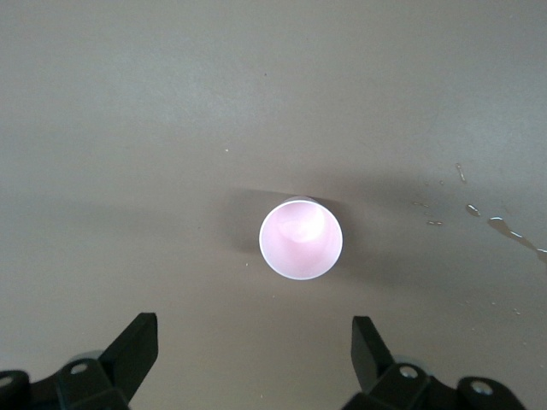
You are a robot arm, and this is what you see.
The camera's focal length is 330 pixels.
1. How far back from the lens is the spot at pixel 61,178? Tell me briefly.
Maybe 39.9cm.
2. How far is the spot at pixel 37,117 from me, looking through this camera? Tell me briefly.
About 38.5cm.
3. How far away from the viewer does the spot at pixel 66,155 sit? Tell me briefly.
Approximately 39.3cm.
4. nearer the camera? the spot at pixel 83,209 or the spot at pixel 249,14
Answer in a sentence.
The nearer one is the spot at pixel 249,14.
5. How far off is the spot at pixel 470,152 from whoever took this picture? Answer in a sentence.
The spot at pixel 470,152 sits about 36.2cm away.
